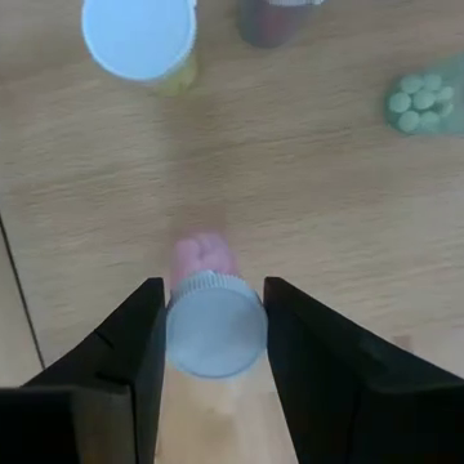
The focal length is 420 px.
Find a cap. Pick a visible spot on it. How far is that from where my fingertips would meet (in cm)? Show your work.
Where the fingertips would meet: pixel (224, 301), depth ≈ 10.9 cm
Cap: pixel (217, 320), depth ≈ 10.3 cm
Ahead = object depth − fingertip depth = 10.3 − 10.9 = -0.6 cm
Right of the fingertips ≈ -0.2 cm
Down from the fingertips ≈ 0.4 cm
Straight-line distance = √(ahead² + right² + down²) = √((-0.6)² + (-0.2)² + 0.4²) = 0.7 cm
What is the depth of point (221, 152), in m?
0.160
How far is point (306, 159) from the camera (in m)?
0.158
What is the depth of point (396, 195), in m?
0.158
